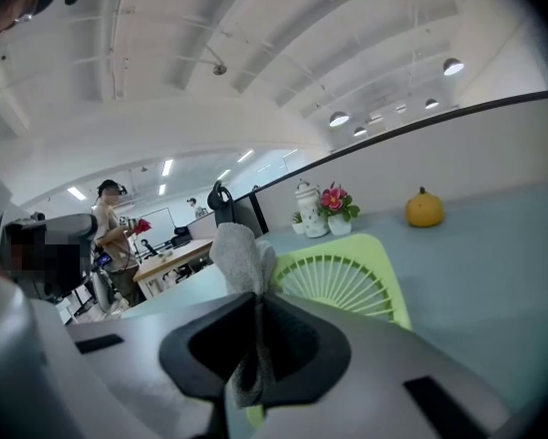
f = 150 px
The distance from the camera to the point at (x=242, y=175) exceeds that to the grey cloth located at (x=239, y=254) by 5.37 meters.
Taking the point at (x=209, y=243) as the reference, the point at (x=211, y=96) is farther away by 1.21 meters.
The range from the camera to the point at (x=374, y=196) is 0.48 meters.
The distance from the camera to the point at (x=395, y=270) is 0.21 meters.
